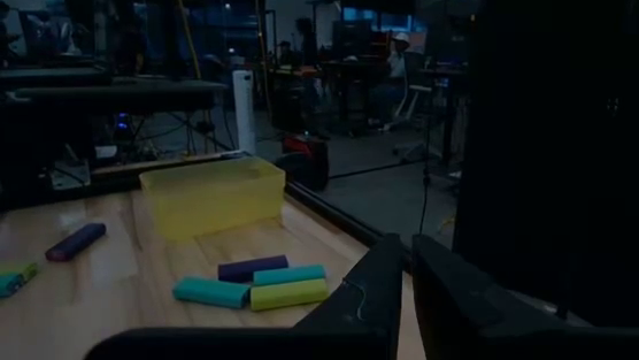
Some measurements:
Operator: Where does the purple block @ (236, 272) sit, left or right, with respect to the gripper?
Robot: Easy: left.
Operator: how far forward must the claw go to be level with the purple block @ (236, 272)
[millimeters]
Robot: 250 millimeters from the fingertips.
